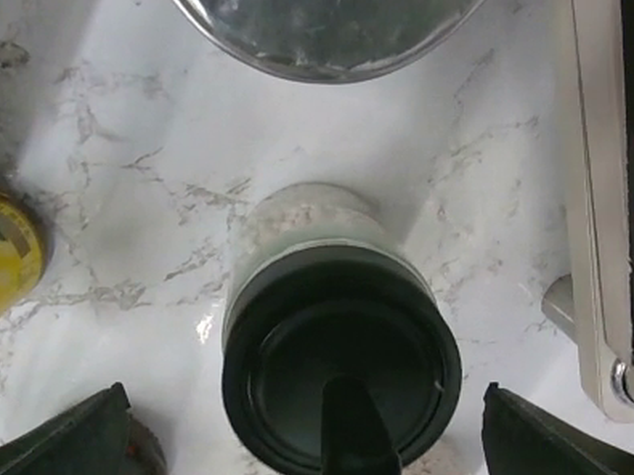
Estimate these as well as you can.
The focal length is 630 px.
Prompt: How far does the hand have to reach forward to get level with the lid seen at [341, 373]?
Response: About 0.010 metres

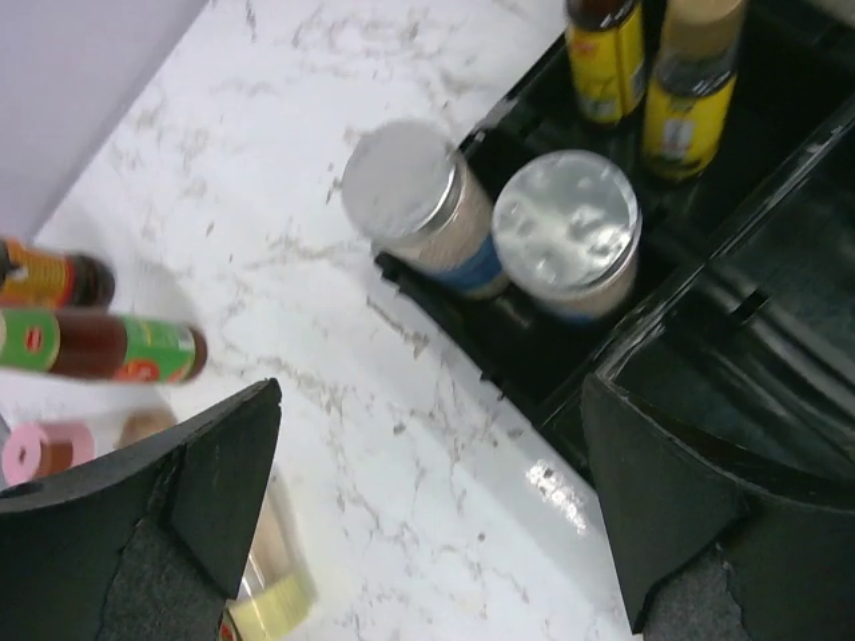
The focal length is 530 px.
Prompt: How far does the hand have to reach forward to get level with the silver-lidded jar seen at [414, 199]?
Response: About 0.112 metres

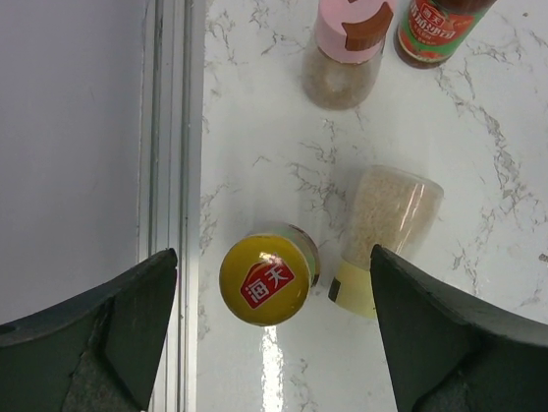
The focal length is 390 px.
Prompt: How far does the hand have to reach forward to get level with the lid seen at [356, 1]?
Response: About 0.163 metres

